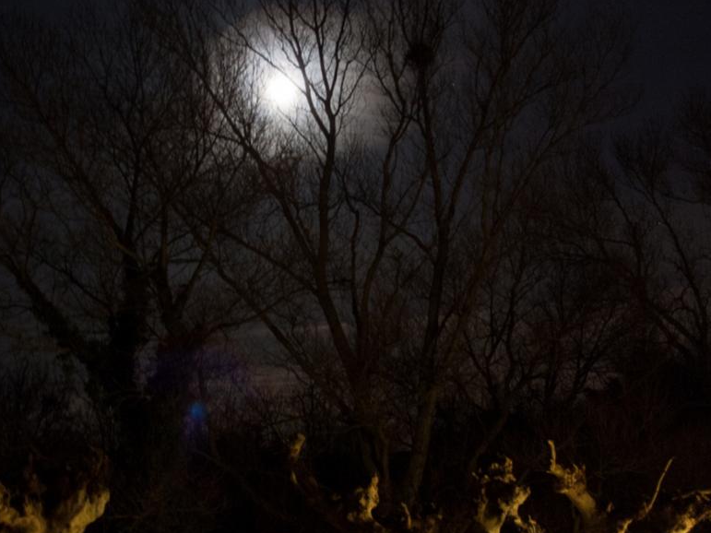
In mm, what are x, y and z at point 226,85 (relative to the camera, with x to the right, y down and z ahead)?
(-2375, -3340, 21079)

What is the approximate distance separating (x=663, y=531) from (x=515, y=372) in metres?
16.1

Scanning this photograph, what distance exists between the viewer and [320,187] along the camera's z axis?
865 inches

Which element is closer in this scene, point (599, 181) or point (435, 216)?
point (435, 216)

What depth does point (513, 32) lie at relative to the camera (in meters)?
21.5

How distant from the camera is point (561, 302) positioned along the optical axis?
1201 inches

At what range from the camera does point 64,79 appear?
2108cm

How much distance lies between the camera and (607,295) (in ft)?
103

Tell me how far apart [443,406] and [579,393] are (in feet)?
11.0

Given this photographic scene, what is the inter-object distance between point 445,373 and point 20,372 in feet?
55.3

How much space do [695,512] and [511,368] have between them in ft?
48.7

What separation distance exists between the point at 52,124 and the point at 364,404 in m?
7.86

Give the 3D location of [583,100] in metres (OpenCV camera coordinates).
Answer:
(4.19, -3.06, 21.78)

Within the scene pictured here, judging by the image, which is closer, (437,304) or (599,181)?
(437,304)

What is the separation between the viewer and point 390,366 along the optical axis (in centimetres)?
2322

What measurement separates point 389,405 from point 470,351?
14.2 feet

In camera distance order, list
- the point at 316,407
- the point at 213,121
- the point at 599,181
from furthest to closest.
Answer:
the point at 599,181
the point at 316,407
the point at 213,121

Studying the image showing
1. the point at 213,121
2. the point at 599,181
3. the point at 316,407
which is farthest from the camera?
the point at 599,181

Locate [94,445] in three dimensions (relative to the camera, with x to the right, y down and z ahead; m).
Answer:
(-4.64, 3.20, 20.22)

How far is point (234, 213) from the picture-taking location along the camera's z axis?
855 inches

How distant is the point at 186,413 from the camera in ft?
71.9

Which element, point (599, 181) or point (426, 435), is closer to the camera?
point (426, 435)

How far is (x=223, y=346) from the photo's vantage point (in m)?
22.0
